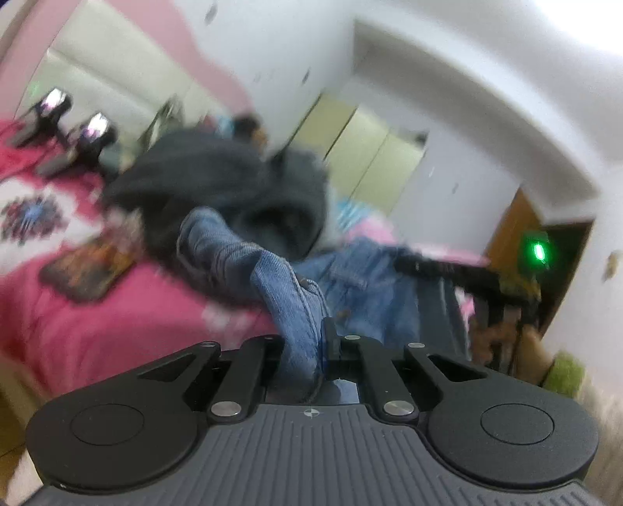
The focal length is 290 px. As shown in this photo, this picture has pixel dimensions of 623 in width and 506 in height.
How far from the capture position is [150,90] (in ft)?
2.51

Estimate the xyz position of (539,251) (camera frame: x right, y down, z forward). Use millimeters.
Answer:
(239, -6, 240)

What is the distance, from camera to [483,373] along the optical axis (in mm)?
72

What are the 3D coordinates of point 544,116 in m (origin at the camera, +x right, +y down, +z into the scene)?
(1.948, -1.178, 1.659)

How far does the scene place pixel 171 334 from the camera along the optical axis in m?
0.27

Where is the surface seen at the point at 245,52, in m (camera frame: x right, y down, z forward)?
(-0.335, -1.021, 1.177)

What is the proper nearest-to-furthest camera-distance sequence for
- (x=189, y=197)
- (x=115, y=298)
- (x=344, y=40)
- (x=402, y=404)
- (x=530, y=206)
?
1. (x=402, y=404)
2. (x=115, y=298)
3. (x=189, y=197)
4. (x=344, y=40)
5. (x=530, y=206)

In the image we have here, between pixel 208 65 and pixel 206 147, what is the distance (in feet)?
2.83

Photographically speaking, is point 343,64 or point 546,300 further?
point 343,64

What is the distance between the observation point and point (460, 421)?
0.05 meters

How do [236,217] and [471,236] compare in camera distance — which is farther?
[471,236]

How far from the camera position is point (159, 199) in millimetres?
380

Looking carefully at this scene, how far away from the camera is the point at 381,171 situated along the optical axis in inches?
91.20

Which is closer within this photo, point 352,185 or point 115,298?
point 115,298

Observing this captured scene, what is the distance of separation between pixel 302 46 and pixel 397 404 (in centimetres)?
207.9

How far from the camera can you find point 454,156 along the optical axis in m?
2.58

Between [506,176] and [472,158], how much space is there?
1.425 feet

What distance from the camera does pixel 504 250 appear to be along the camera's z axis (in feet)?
7.52

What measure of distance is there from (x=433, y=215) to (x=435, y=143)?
2.433 feet

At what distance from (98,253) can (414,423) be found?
376mm

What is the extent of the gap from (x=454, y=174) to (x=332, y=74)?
152.2cm

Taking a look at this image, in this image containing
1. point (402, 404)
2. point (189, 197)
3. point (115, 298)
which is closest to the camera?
point (402, 404)

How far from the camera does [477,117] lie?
8.037 ft
